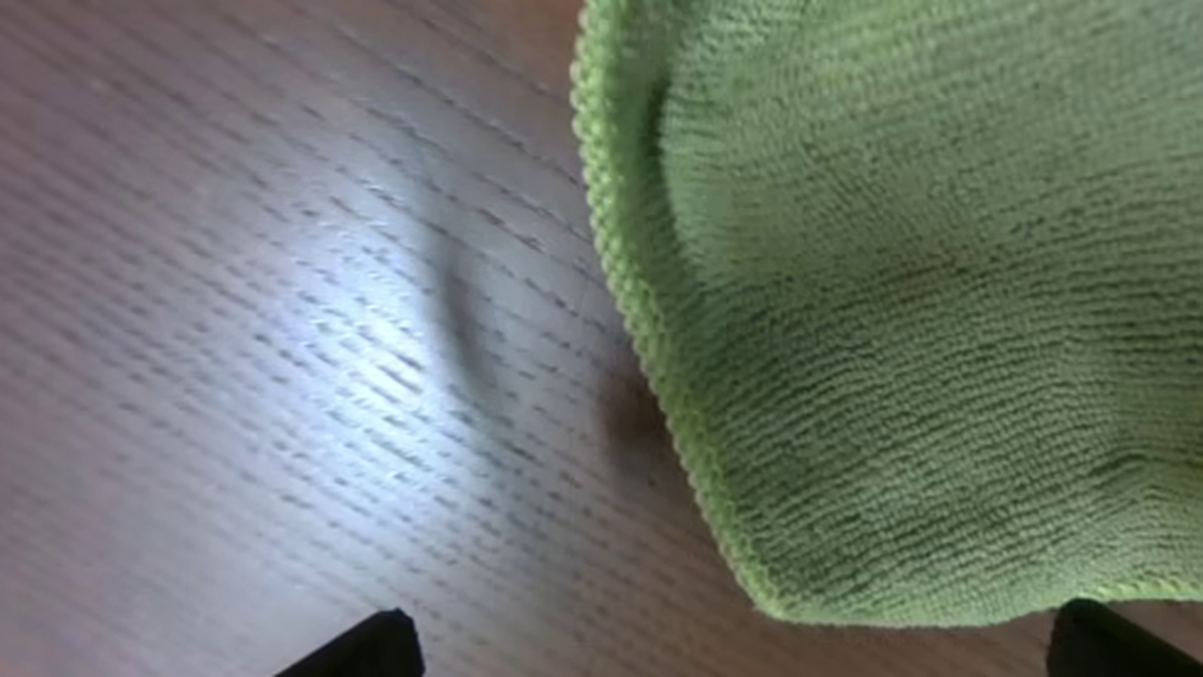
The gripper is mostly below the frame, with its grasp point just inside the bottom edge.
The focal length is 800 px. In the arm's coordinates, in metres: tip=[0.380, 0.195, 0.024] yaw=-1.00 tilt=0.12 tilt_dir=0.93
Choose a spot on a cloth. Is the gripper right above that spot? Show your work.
Cloth: pixel (1050, 201)
Going straight down, the gripper lands at: (726, 561)
Offset right in the picture: about 0.042 m
Offset up in the picture: about 0.053 m
Picture right, in the arm's axes = (cos(yaw), sin(yaw)) = (cos(-1.00), sin(-1.00)) = (0.540, -0.841)
Picture up, in the arm's axes = (-sin(yaw), cos(yaw)) = (0.841, 0.540)
Move = offset right * picture right + offset up * picture up = 0.042 * (0.540, -0.841) + 0.053 * (0.841, 0.540) = (0.067, -0.007) m
Target = tip + move = (0.380, 0.195) + (0.067, -0.007) = (0.447, 0.188) m
Distance to move = sqrt(0.067^2 + (-0.007)^2) = 0.067 m
Lined up (within 0.02 m)? 0.067 >= 0.02, so no
